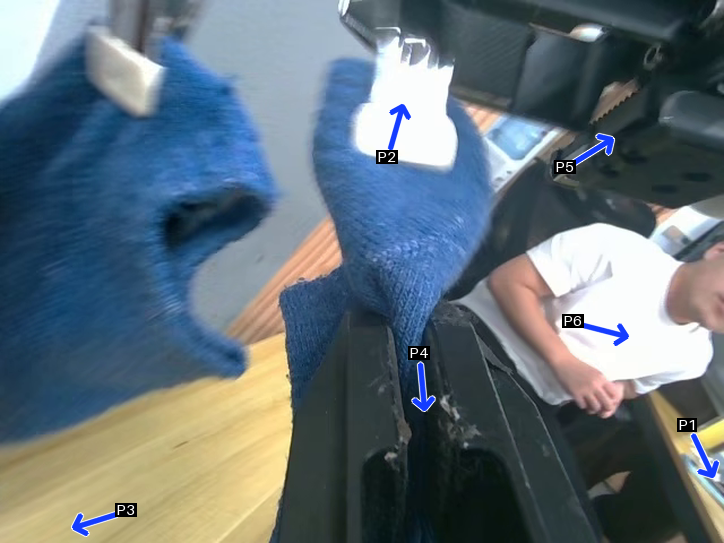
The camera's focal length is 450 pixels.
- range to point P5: 0.105 m
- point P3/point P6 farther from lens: point P6
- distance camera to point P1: 0.943 m
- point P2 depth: 0.107 m
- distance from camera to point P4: 0.070 m
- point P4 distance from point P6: 1.064 m
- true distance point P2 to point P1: 1.226 m
